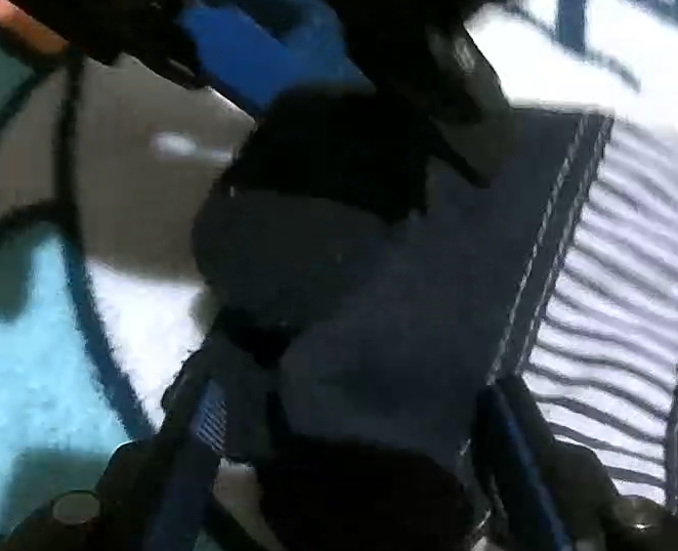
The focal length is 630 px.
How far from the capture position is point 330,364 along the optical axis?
0.388ft

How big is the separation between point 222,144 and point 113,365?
67 mm

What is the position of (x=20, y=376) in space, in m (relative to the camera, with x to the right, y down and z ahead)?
(-0.073, 0.024, 0.131)

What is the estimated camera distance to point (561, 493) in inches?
3.18

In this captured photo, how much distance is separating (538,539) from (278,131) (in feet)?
0.315

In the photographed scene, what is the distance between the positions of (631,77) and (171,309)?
6.87 inches

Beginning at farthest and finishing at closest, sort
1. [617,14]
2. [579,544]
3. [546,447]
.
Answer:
[617,14], [546,447], [579,544]

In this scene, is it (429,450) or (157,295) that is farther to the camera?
(157,295)

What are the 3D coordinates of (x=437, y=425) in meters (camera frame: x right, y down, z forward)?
(0.018, 0.028, 0.115)

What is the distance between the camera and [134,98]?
171mm

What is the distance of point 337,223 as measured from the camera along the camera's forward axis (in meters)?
0.126

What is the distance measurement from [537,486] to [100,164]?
0.133 metres

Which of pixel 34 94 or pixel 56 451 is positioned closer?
pixel 56 451

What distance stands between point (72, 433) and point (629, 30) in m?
0.234

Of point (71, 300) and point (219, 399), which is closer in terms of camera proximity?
point (219, 399)

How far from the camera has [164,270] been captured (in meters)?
0.148

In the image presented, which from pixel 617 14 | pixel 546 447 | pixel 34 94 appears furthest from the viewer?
pixel 617 14

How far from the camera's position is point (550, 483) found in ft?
0.272

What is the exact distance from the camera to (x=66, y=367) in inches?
5.26

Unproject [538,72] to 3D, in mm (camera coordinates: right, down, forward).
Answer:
(68, -68, 198)

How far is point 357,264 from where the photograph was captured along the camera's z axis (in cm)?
12.4

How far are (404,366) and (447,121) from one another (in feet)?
0.158

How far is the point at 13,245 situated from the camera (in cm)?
14.6
